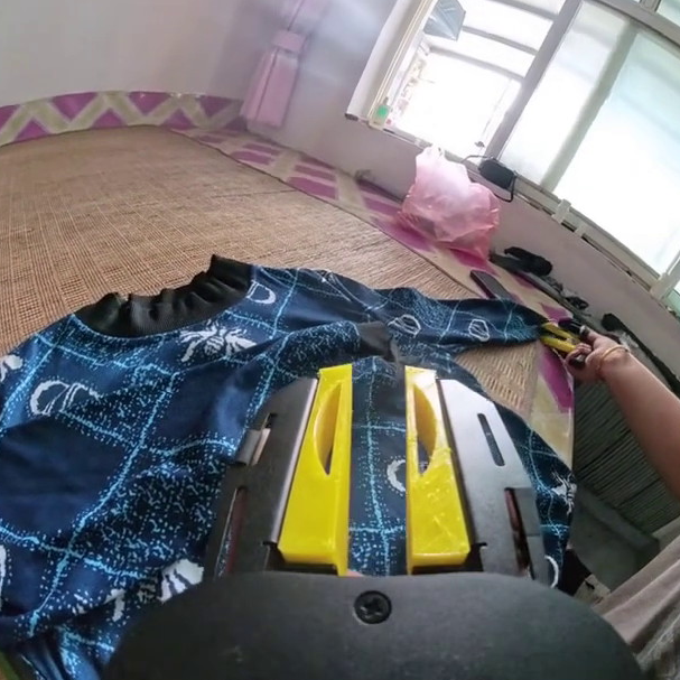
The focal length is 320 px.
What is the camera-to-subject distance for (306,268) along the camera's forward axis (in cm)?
62.8

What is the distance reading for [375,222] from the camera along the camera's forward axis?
1.05 meters

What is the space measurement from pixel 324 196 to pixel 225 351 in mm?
937

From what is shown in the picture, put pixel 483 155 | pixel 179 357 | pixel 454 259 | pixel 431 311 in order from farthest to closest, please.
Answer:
pixel 483 155 → pixel 454 259 → pixel 431 311 → pixel 179 357

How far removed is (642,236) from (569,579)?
63.63 inches

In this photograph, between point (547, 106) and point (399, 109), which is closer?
point (547, 106)

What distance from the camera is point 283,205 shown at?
0.90 metres

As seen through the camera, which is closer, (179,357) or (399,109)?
(179,357)

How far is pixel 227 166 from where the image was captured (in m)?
1.14

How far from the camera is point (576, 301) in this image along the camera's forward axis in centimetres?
117.7

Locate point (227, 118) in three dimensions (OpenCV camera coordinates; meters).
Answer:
(-0.856, -1.619, 1.955)

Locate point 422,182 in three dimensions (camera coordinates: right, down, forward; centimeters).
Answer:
(30.4, -61.5, 111.8)

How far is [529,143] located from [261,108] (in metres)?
1.66

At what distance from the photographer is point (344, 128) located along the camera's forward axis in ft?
5.54

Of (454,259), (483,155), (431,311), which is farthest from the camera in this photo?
(483,155)

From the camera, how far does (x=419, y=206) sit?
44.73 inches

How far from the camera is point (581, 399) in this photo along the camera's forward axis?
4.059ft

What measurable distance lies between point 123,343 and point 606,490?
2.21 metres

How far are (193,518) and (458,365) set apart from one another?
437 mm

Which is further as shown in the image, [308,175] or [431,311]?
[308,175]

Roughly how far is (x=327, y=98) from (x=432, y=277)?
162.3 cm

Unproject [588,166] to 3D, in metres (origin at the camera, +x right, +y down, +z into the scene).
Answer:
(1.216, -0.923, 1.155)

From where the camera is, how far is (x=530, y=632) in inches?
1.29
